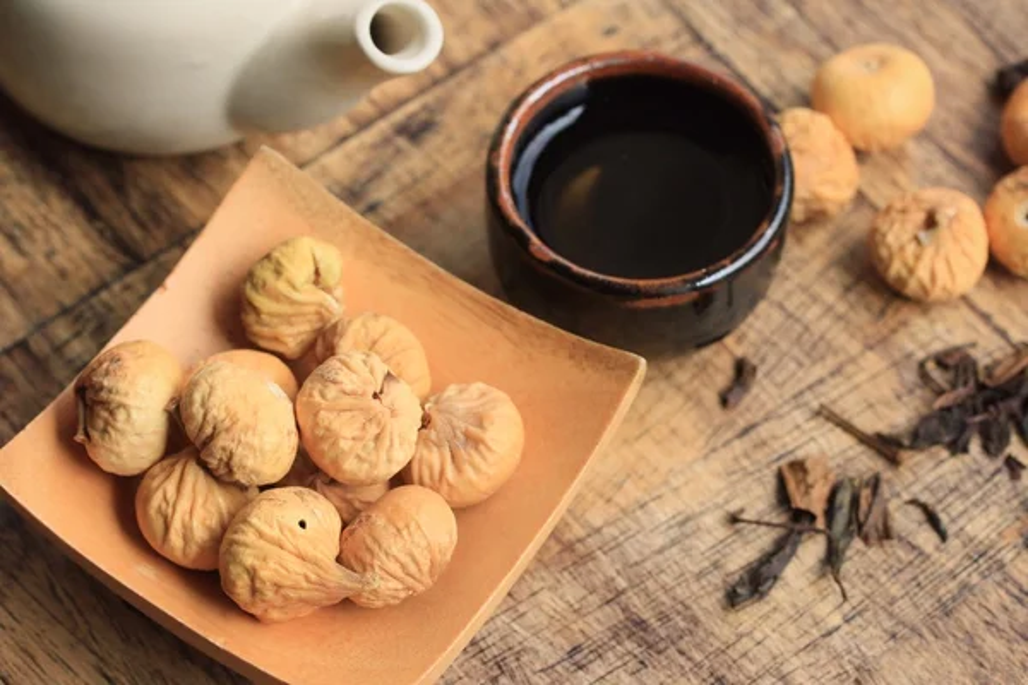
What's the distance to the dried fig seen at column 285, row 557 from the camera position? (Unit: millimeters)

Roughly 415 millimeters.

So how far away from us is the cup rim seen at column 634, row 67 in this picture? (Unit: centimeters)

Roughly 48.4 centimeters.

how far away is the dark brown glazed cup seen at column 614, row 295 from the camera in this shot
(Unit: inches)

Roughly 17.8 inches.

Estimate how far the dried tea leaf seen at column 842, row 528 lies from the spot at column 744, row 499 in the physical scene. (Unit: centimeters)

Roughly 2.3 centimeters.

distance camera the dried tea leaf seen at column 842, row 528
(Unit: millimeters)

Roughly 465 millimeters.

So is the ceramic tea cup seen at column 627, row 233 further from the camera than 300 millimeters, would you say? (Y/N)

Y.

